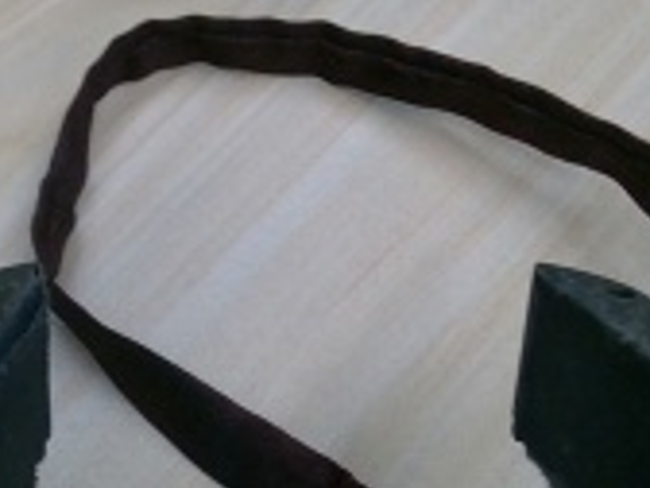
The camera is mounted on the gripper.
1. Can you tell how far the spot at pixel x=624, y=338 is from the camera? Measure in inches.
About 3.3 inches
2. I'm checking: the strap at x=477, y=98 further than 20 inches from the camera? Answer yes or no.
No
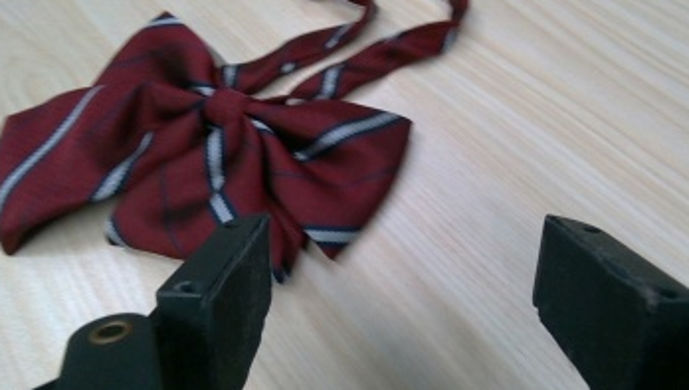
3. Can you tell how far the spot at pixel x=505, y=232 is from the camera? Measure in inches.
About 5.7 inches
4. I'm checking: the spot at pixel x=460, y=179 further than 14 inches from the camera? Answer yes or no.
No
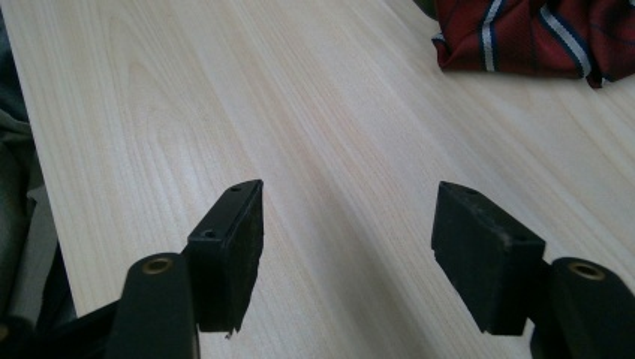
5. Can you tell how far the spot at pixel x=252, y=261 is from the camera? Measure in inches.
About 3.6 inches
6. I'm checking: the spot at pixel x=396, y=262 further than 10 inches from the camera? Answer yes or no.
No
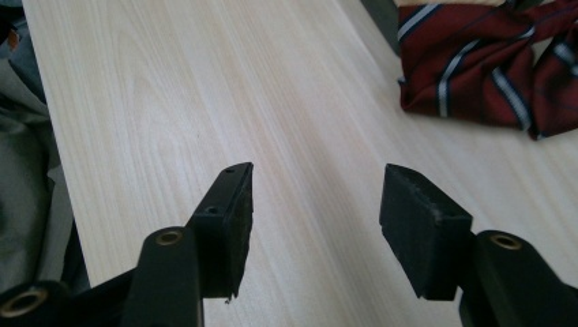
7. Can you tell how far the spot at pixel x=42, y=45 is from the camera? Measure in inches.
About 8.8 inches
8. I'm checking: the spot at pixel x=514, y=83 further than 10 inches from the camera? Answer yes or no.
No
